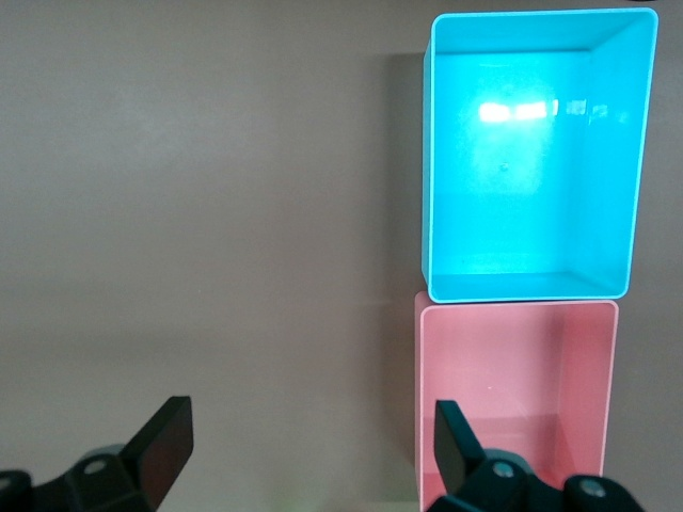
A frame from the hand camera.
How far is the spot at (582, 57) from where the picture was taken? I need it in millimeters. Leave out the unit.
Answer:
534
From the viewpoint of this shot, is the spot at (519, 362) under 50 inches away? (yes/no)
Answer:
yes
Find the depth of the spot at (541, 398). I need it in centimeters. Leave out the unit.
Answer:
62.3
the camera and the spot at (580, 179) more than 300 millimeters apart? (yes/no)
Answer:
yes
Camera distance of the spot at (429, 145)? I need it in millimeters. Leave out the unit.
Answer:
487
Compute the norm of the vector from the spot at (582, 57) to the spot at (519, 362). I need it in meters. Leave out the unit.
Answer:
0.428
